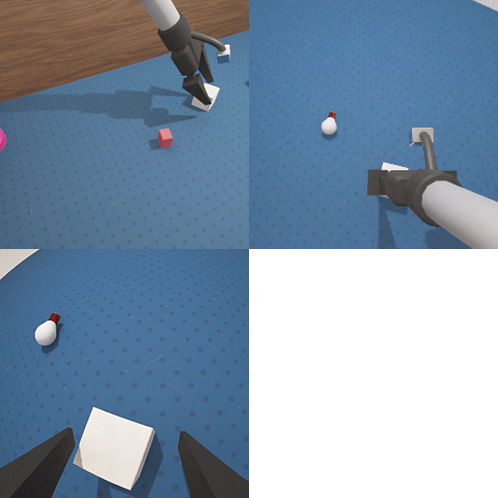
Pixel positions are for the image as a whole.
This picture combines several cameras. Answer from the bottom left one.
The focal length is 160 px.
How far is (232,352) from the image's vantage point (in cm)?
16.0

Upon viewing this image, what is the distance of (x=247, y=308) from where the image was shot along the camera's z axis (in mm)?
182

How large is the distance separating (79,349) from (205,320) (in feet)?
0.583

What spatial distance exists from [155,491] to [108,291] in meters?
0.297

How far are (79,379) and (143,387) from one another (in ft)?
0.263

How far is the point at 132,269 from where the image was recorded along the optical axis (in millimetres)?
273

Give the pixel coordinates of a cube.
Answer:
(113, 448)

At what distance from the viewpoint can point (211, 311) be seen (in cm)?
19.2

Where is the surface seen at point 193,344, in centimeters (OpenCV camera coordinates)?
(8.2, -3.5, 17.6)

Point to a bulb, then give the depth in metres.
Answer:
(47, 331), 0.204 metres

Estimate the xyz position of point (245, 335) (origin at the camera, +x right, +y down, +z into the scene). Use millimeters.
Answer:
(161, -54, 165)

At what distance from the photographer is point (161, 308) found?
0.688 feet

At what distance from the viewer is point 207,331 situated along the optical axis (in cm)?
18.0

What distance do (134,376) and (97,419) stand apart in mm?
75

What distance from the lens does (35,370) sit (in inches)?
8.52

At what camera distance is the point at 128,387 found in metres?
0.172
